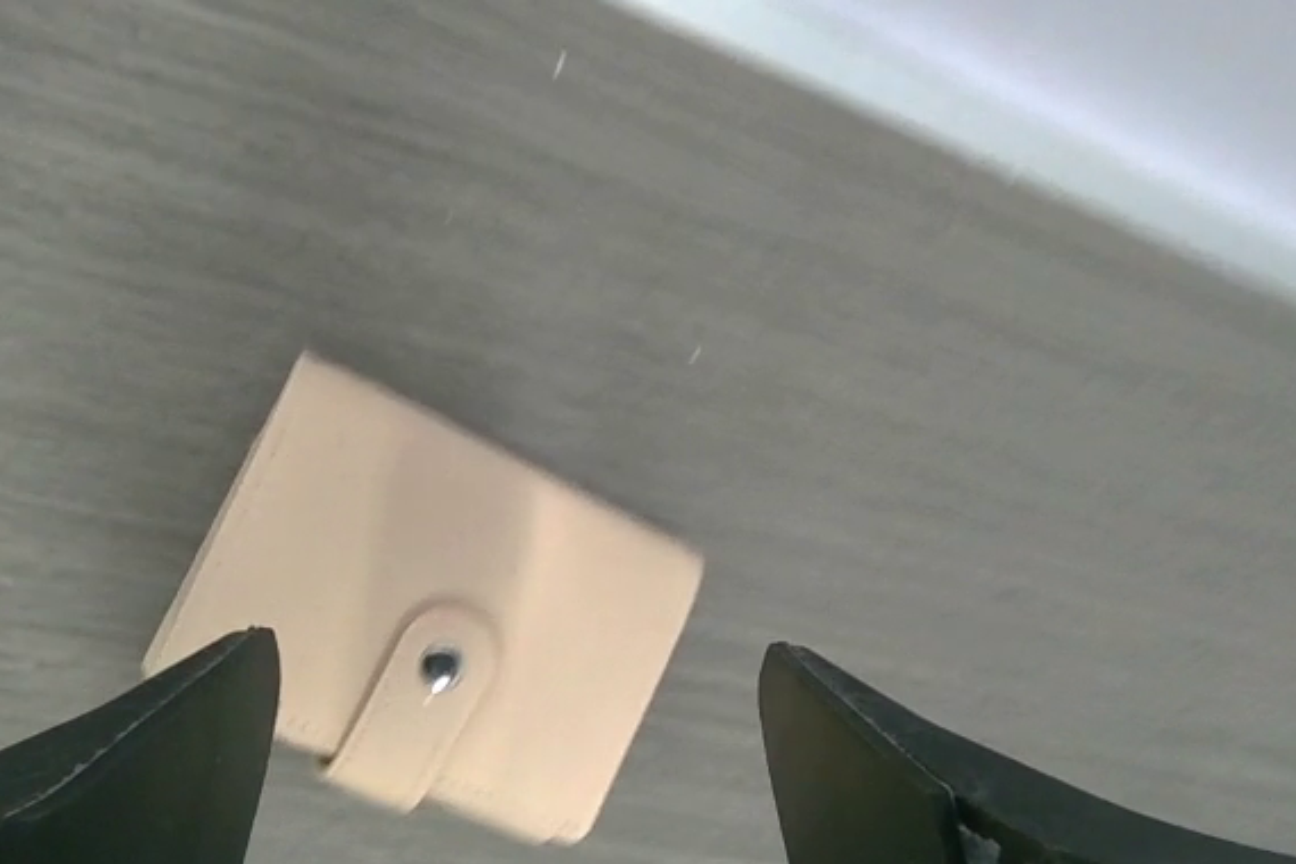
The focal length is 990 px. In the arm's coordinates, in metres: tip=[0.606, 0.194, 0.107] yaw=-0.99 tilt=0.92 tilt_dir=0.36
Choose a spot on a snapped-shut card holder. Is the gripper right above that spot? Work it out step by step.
Snapped-shut card holder: pixel (471, 603)
Where the gripper would land: (431, 631)
Error right in the picture ≈ 0.009 m
Error up in the picture ≈ 0.006 m
Picture right, in the arm's axes = (cos(yaw), sin(yaw)) = (cos(-0.99), sin(-0.99)) = (0.549, -0.836)
Picture up, in the arm's axes = (-sin(yaw), cos(yaw)) = (0.836, 0.549)
Move = error right × picture right + error up × picture up = 0.009 × (0.549, -0.836) + 0.006 × (0.836, 0.549) = (0.010, -0.004) m
Target = tip + move = (0.606, 0.194) + (0.010, -0.004) = (0.616, 0.190) m
Length of the move = √(0.010² + (-0.004)²) = 0.011 m
Lined up (within 0.02 m)? 0.011 < 0.02, so yes
